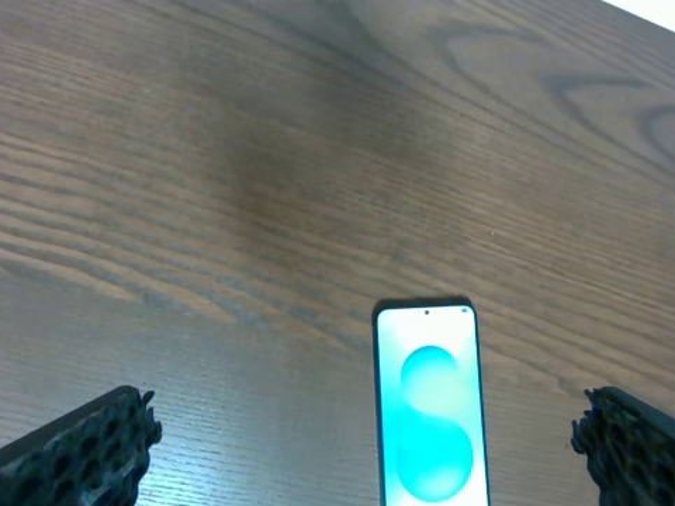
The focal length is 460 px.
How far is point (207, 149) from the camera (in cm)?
30.7
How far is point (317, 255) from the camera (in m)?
0.315
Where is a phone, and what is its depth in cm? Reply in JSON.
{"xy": [432, 435], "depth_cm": 30.5}
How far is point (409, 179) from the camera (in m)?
0.340
